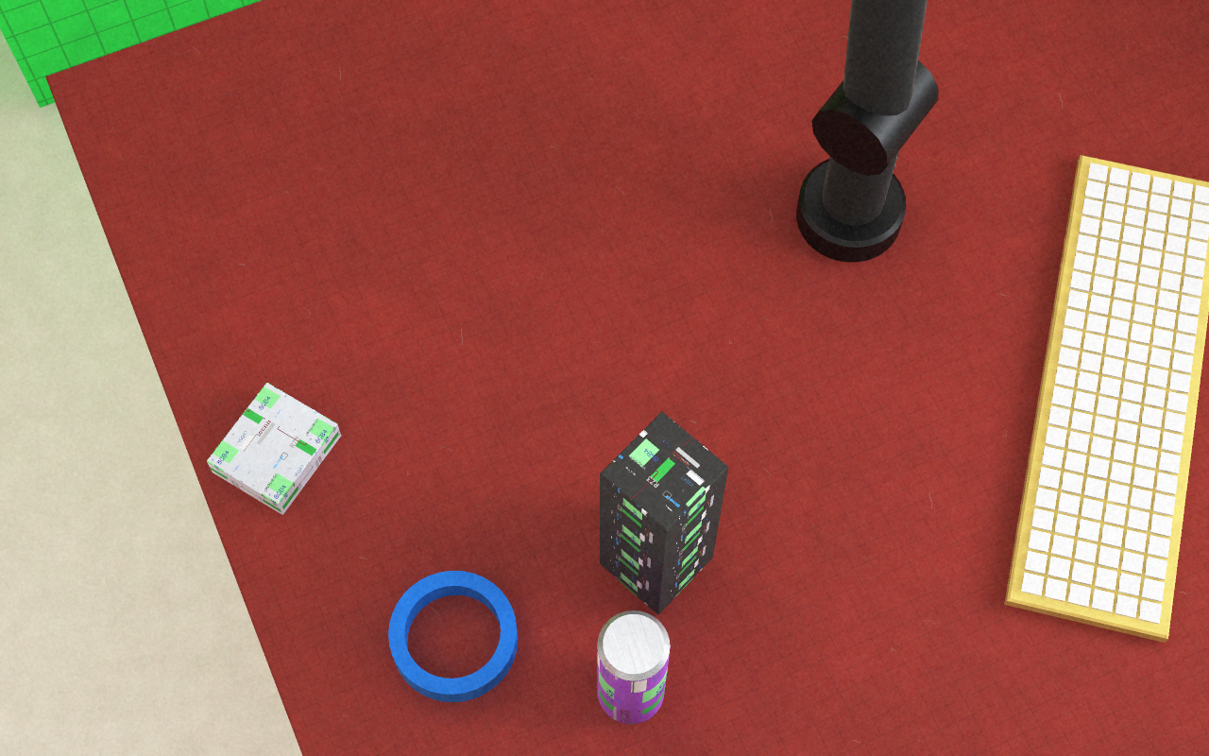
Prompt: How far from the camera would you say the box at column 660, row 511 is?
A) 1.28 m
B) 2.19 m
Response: A) 1.28 m

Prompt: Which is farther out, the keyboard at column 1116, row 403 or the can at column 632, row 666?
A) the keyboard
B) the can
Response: A) the keyboard

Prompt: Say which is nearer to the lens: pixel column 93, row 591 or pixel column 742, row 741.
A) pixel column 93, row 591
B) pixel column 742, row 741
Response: B) pixel column 742, row 741

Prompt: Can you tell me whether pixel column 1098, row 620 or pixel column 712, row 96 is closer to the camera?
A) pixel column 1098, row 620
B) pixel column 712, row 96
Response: A) pixel column 1098, row 620

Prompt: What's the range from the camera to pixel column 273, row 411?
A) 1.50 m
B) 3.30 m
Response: A) 1.50 m

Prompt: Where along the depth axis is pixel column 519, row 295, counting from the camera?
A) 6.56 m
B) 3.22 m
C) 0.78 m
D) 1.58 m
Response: D) 1.58 m

